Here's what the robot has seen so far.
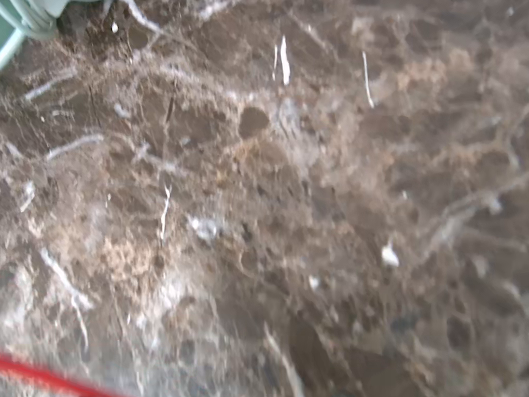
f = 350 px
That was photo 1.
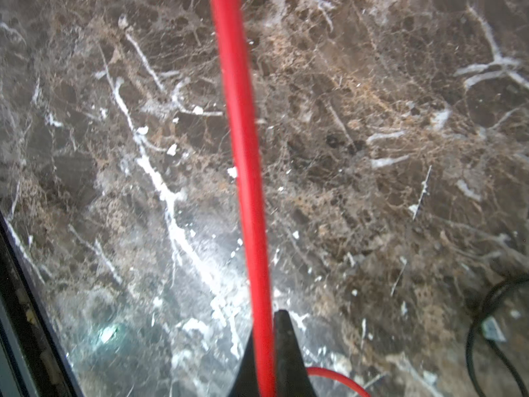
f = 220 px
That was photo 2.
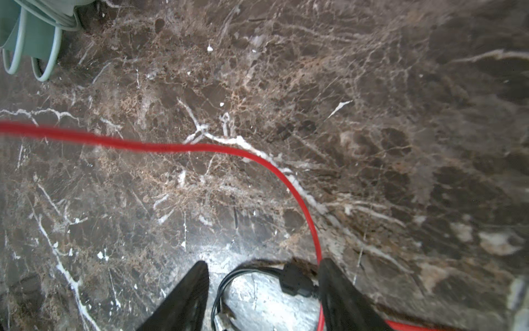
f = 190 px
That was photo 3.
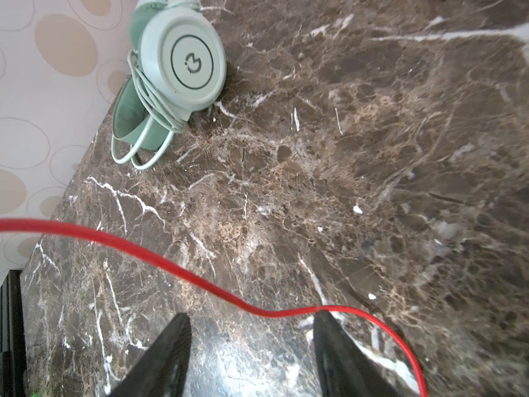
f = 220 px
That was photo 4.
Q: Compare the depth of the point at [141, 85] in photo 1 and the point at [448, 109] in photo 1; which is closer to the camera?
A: The point at [448, 109] in photo 1.
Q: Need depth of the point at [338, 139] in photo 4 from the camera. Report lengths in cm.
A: The camera is 19.7 centimetres from the point at [338, 139] in photo 4.
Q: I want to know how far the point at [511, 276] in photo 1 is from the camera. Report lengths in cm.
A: The depth is 13.9 centimetres.
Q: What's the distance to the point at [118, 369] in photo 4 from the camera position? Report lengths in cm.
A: About 24.9 centimetres.
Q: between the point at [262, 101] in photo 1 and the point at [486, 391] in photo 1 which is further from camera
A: The point at [262, 101] in photo 1 is deeper.
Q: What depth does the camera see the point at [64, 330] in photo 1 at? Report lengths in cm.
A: Around 16.2 centimetres.
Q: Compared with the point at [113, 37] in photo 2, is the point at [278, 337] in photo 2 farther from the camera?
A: No
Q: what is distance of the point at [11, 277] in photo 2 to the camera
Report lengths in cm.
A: Depth: 24.2 centimetres.
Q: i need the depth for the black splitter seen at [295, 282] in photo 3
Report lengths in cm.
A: Its depth is about 12.4 centimetres.
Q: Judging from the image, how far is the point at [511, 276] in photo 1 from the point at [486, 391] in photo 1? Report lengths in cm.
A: Straight line: 3.8 centimetres.
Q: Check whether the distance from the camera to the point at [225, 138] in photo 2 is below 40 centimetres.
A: Yes
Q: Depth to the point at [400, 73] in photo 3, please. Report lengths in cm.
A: Its depth is about 12.1 centimetres.
